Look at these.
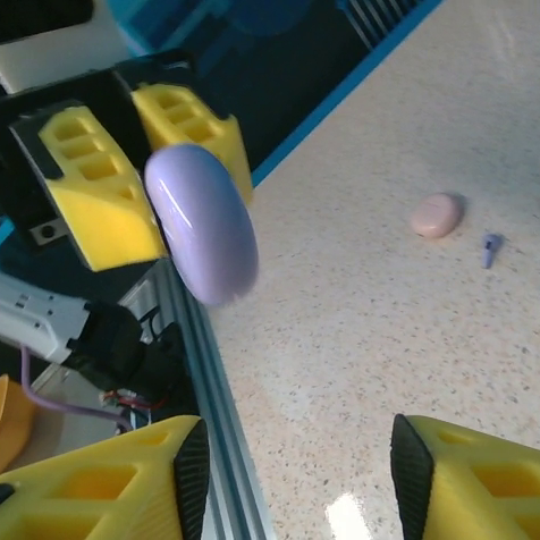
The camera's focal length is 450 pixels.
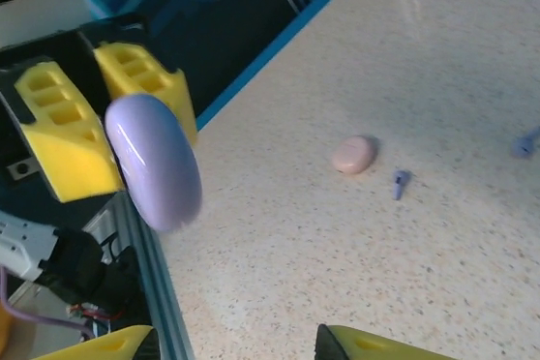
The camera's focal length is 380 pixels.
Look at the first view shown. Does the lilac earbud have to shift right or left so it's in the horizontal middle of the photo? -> Left
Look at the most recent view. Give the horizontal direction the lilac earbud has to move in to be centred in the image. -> Left
